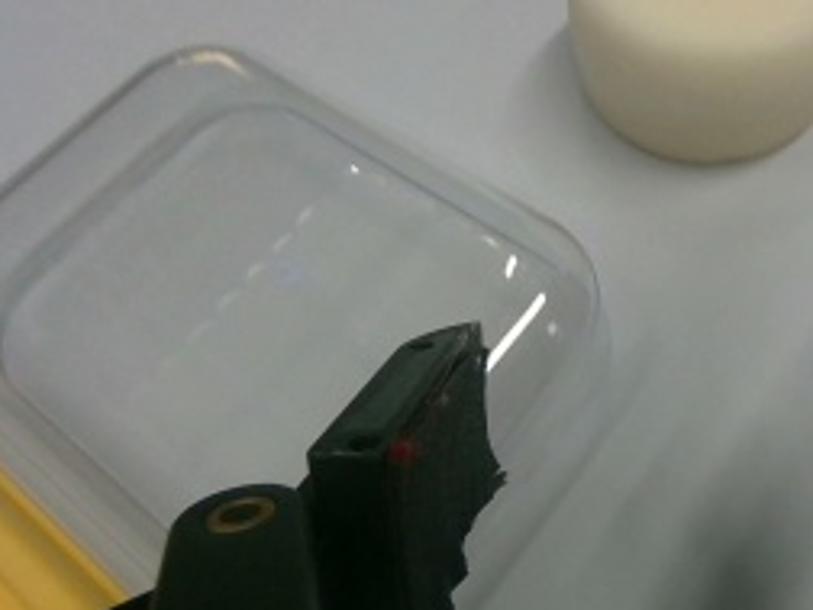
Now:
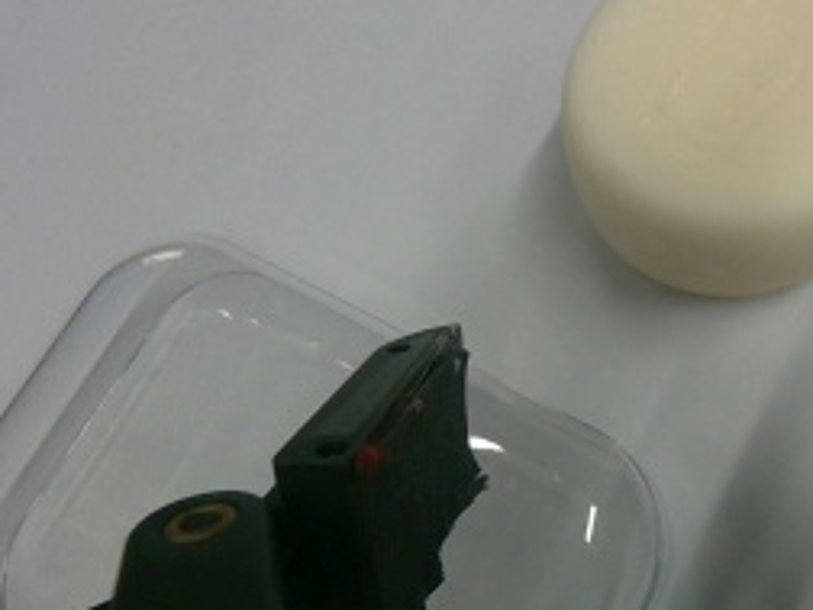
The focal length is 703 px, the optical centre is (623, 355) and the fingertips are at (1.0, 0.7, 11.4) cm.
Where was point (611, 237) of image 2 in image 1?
[600, 96]
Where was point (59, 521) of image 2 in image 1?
[67, 286]
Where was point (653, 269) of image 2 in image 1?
[636, 130]
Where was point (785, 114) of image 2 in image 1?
out of view
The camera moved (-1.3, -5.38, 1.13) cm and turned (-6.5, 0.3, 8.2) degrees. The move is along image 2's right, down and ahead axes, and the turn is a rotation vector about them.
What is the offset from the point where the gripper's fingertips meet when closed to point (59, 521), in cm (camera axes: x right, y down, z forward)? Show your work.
In image 1: (67, 286)
Lens distortion: small
Corrected for the turn = (67, 286) rotated by (6.5, -0.3, -8.2) degrees = (45, 286)
Parallax in y = 286 - 521 = -235 px
Pixels from centre = 286 - 355 = -69 px
Depth = (focal length · move down - pixels from centre · move ahead) / parallax = (703 · (-5.38) - (-69) · 1.13) / (-235) = (-3782.14 - (-77.97)) / (-235) = -3704.17 / (-235) = 15.8 cm
Right of the camera = (x - centre x) · depth / focal length = (59 - 623) · 15.8 / 703 = -12.7 cm
Down from the camera = (y - centre y) · depth / focal length = (521 - 355) · 15.8 / 703 = 3.7 cm
Offset = (right, down, depth) - fingertips = (-12.7, 3.7, 15.8) - (1.0, 0.7, 11.4) = (-13.7, 3.0, 4.4) cm
Between the fingers? no
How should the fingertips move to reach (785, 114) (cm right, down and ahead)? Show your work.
In image 1: out of view, so can't triangulate
Depth by eye ≈ 12.0 cm
Right of the camera = (x - centre x) · depth / focal length = (785 - 623) · 12.0 / 703 = 2.8 cm
Down from the camera = (y - centre y) · depth / focal length = (114 - 355) · 12.0 / 703 = -4.1 cm
Offset = (right, down, depth) - fingertips = (2.8, -4.1, 12.0) - (1.0, 0.7, 11.4) = (1.8, -4.8, 0.6) cm
Between the fingers? no
